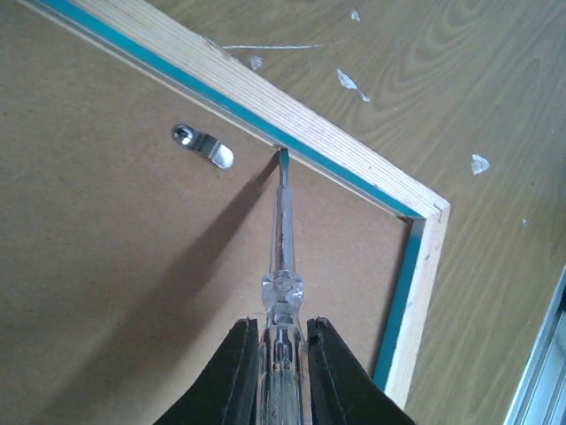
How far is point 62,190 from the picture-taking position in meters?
0.108

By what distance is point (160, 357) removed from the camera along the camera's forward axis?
0.120 m

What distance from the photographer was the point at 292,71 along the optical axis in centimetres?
15.5

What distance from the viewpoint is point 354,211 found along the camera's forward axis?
16.4 cm

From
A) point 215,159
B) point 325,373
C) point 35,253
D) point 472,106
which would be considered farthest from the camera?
point 472,106

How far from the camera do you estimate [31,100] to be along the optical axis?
0.105 m

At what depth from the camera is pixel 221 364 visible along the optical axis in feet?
0.209

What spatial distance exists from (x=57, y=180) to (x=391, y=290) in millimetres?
150

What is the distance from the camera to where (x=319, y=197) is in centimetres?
15.3

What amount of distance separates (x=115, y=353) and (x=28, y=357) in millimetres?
24

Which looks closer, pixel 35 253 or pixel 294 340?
pixel 294 340

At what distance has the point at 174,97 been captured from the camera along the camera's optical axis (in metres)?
0.127

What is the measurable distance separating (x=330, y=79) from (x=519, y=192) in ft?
0.543

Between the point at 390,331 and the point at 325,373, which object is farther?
the point at 390,331

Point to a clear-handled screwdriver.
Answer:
(284, 239)

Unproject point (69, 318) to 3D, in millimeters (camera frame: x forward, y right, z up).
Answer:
(107, -66, -32)

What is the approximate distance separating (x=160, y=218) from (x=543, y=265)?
26.4 centimetres

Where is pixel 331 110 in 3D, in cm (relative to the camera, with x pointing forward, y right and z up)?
(16.4, 2.3, 5.0)
